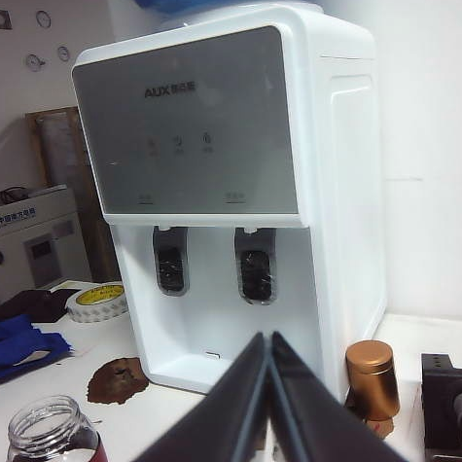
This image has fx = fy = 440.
how far forward must the claw go to be level with the bottle at (50, 430)
(in centimeters) Just the number.
11.9
For the bottle at (50, 430), what's the left/right correction for the gripper, in centimeters?
left by 13.4
how far is the dispenser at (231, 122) away from the gripper tips
(in centimeters) Just the number.
29.9
